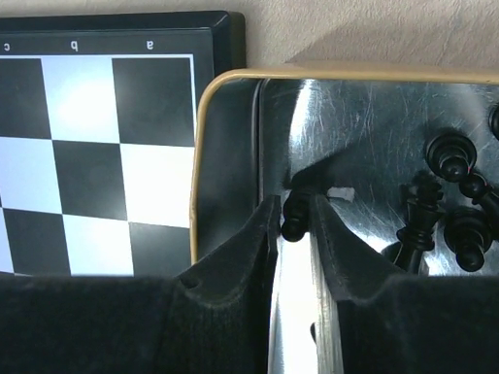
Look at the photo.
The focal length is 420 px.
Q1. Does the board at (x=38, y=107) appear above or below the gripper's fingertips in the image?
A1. Above.

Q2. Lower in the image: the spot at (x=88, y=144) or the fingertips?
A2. The fingertips.

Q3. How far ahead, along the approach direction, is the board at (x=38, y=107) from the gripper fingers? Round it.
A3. Roughly 4 cm.

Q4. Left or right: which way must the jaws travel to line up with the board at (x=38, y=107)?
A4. Left.

